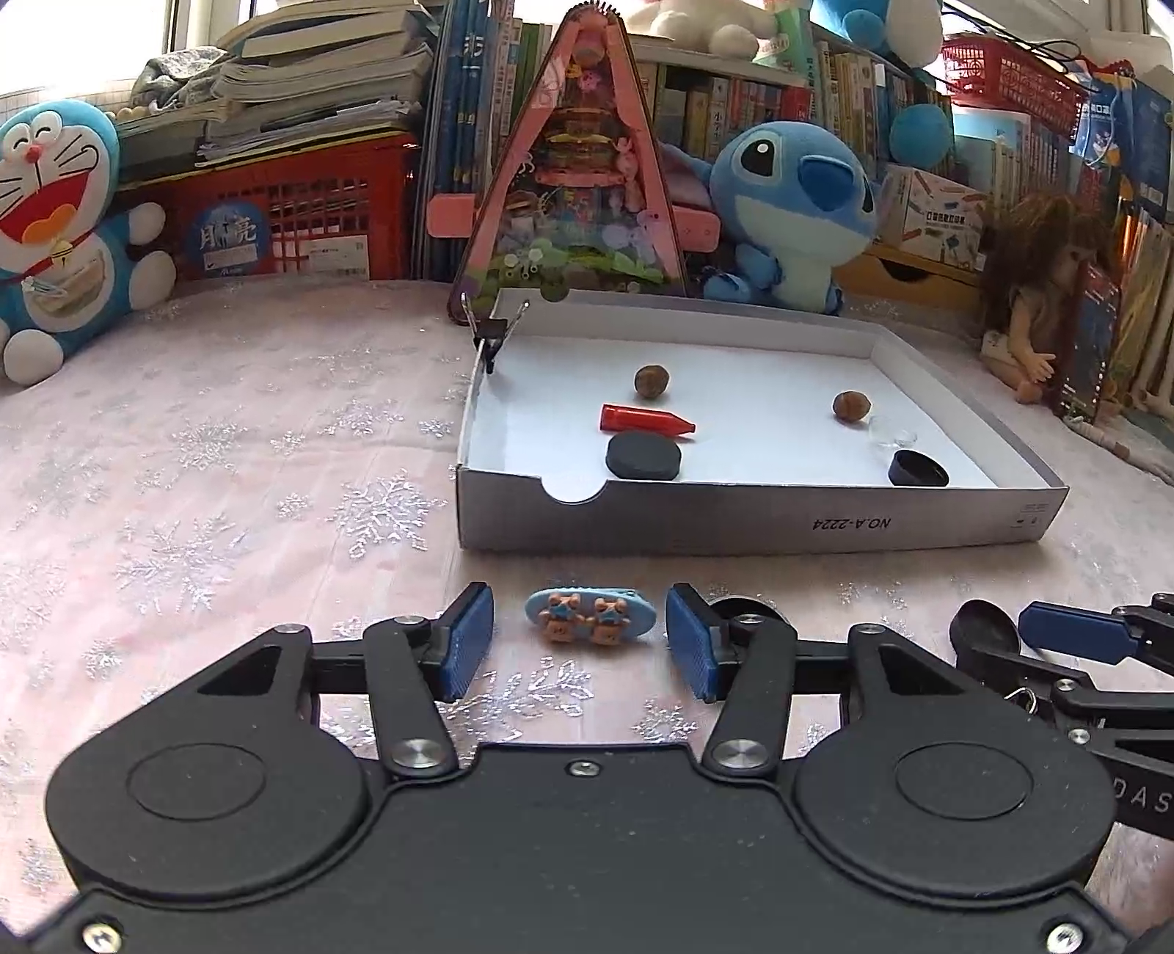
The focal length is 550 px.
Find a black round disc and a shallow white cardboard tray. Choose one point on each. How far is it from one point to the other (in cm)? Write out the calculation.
Black round disc: pixel (637, 455), depth ≈ 23.7 cm
Shallow white cardboard tray: pixel (756, 488), depth ≈ 17.9 cm
Difference across the image ≈ 3.7 cm
Depth difference = 23.7 − 17.9 = 5.8 cm
Straight-line distance = √(difference across the image² + depth difference²) = √(3.7² + 5.8²) = 6.9 cm
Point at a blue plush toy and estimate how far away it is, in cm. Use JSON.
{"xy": [789, 190], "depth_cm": 35.0}
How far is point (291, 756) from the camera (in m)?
0.053
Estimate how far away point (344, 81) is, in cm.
34.3
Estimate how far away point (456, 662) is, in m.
0.100
